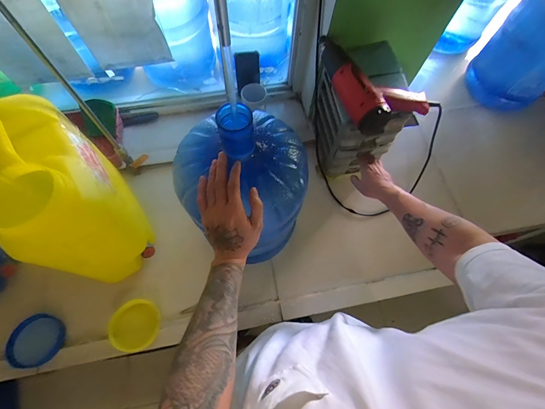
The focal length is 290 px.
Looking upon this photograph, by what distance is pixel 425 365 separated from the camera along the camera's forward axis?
25.1 cm

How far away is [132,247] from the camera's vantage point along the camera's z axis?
0.70 m

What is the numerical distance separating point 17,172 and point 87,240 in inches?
6.15

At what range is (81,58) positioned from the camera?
2.577 ft

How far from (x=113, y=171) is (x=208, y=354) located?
543 mm

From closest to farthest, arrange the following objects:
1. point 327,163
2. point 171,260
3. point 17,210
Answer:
point 17,210
point 327,163
point 171,260

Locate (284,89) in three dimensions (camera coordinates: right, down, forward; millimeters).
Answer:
(44, -412, 1047)

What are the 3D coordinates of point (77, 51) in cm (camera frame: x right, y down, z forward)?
(-51.7, -40.4, 77.1)

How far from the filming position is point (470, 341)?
0.27m

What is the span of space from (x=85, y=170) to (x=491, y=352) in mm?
631

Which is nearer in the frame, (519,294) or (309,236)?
(519,294)

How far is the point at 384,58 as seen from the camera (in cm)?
72.4

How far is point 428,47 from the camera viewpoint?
781mm

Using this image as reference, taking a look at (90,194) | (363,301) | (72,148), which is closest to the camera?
(90,194)

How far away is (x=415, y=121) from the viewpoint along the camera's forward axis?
3.447ft

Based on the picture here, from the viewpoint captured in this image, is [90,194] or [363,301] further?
[363,301]

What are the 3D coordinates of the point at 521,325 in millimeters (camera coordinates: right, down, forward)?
(224, 109, 261)

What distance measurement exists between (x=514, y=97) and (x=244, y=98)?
3.520ft

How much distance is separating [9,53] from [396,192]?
39.75 inches

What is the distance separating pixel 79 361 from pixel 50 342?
8.3cm

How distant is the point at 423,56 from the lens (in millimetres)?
803

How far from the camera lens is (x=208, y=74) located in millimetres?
914

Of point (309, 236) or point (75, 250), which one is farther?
point (309, 236)
